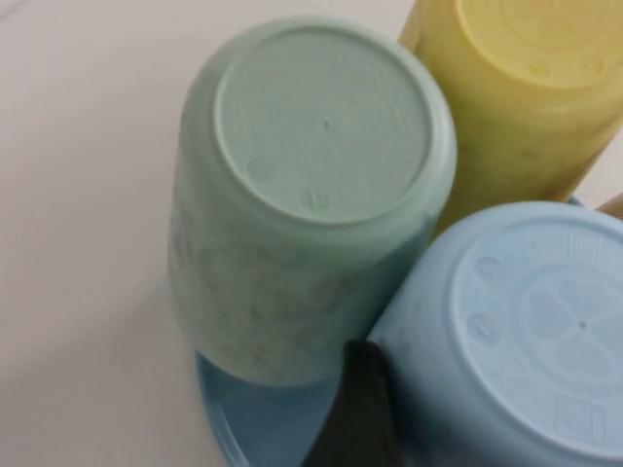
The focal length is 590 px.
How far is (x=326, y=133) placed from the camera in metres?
0.124

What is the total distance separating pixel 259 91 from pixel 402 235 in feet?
0.142

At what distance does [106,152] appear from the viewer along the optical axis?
307mm

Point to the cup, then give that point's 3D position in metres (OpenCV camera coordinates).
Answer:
(526,330), at (0.040, 0.016, 0.107)

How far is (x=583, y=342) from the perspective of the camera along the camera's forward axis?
0.107 metres

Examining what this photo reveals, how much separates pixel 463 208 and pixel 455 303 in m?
0.072

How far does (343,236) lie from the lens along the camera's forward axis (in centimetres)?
12.0

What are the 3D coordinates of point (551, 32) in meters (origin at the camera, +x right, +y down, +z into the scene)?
(0.058, -0.050, 0.141)

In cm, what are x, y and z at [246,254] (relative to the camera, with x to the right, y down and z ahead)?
(-1.3, 0.3, 12.9)

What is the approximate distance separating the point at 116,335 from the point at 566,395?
0.214m

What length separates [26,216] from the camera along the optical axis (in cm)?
29.2

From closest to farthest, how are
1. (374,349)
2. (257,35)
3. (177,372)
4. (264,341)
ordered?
1. (374,349)
2. (257,35)
3. (264,341)
4. (177,372)

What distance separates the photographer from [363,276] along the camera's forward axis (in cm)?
13.1

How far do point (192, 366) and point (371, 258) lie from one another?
0.163m

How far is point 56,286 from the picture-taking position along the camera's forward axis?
27.8 cm

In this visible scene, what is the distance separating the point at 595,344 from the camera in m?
0.107

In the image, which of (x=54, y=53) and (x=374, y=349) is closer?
(x=374, y=349)

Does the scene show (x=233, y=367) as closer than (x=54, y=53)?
Yes
